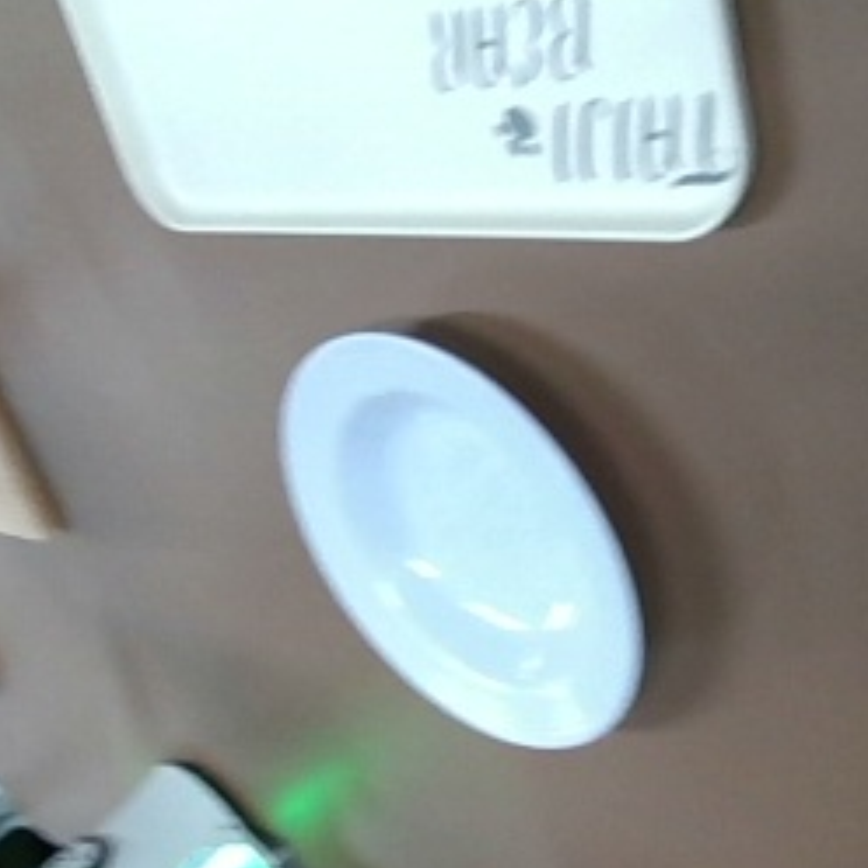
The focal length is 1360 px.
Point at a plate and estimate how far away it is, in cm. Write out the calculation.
Pixel: (463, 540)
Edges: (319, 351), (605, 732)
Apparent size = √((605 − 319)² + (732 − 351)²) = 476 px
Actual size ≈ 21.6 cm
Depth = focal length × actual size ÷ apparent size = 1360 × 21.6 ÷ 476 = 61.7 cm
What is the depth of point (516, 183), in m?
0.52
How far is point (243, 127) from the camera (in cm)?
62.0
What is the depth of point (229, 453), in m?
0.80
